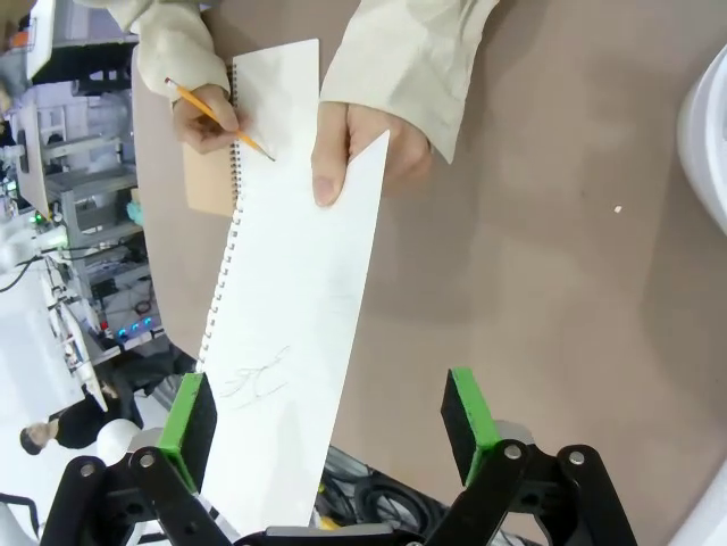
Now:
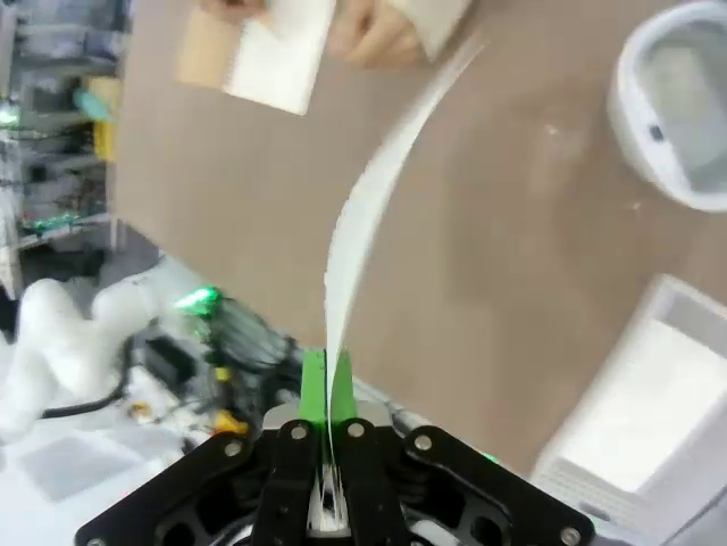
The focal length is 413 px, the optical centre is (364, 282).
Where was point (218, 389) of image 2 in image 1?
[317, 499]
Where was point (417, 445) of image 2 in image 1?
on the gripper
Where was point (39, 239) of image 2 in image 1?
[121, 350]
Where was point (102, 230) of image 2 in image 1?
hidden
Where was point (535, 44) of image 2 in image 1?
[570, 95]
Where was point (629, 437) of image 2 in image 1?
out of view
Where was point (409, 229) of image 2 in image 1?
[469, 355]
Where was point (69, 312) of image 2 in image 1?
hidden
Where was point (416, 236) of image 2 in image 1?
[478, 361]
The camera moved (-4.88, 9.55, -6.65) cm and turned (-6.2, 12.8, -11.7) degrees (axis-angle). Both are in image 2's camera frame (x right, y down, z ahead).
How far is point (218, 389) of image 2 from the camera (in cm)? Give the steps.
In image 1: (317, 499)
Lens distortion: too large to triangulate
Depth by eye ≈ 90.7 cm
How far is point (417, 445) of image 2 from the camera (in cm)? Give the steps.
In image 1: it moves with the camera, so can't triangulate
Depth by eye ≈ 9.8 cm
